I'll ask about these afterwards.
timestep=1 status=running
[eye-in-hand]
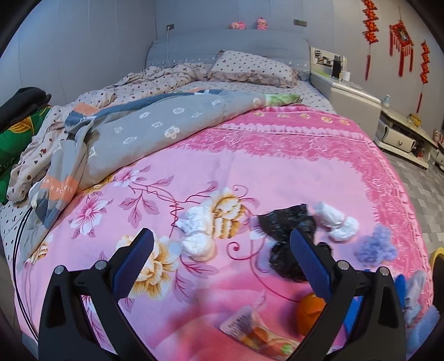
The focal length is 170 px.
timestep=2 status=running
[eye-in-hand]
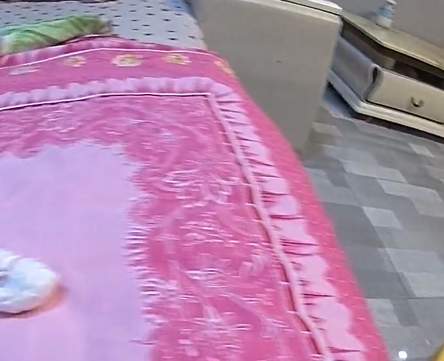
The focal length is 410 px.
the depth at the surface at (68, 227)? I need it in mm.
332 millimetres
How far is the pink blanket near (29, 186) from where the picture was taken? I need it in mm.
370 millimetres
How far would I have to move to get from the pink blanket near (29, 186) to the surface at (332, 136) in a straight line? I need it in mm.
1587 millimetres
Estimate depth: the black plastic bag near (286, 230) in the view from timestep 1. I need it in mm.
215 millimetres
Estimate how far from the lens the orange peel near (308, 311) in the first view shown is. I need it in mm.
125 millimetres
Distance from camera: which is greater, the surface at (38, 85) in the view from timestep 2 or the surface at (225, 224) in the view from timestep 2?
the surface at (38, 85) in the view from timestep 2
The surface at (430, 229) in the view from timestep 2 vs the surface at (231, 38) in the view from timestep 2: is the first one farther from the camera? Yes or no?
yes
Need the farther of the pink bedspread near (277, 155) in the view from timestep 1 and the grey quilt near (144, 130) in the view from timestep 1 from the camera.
the grey quilt
